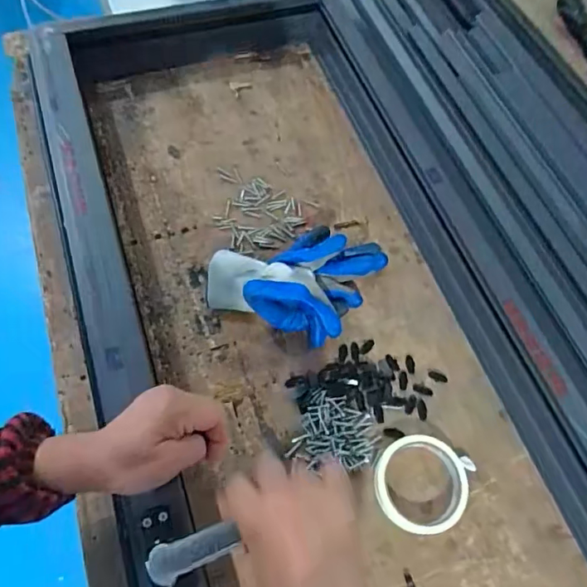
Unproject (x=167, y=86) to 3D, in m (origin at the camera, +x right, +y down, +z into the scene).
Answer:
(-0.192, -0.316, 0.743)

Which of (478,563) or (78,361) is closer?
(478,563)

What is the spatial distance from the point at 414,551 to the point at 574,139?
0.59m

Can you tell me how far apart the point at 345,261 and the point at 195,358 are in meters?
0.21

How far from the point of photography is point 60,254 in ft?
1.93

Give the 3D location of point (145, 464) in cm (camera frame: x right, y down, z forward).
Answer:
(-11.6, 13.4, 38.1)

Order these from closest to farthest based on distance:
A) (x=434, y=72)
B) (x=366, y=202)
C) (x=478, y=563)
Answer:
(x=478, y=563), (x=366, y=202), (x=434, y=72)

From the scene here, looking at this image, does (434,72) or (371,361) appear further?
(434,72)

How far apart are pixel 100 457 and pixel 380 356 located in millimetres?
322

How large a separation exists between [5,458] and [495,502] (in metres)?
0.46

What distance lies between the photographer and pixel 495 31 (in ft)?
2.40

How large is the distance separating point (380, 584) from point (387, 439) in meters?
0.14

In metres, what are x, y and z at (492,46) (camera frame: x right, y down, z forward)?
(0.298, -0.371, 0.731)

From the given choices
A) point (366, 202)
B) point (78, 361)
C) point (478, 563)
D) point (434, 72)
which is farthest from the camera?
point (434, 72)

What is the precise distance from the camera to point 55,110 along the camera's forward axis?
1.994 feet

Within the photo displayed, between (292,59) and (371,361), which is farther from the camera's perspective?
(292,59)

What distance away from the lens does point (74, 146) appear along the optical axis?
57.1cm

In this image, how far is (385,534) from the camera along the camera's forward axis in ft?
1.62

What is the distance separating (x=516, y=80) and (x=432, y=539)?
0.64 meters

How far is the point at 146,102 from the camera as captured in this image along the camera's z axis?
28.33 inches

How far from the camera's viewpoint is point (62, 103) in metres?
0.61

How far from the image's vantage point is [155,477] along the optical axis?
38.9 cm

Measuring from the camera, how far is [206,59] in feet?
2.51
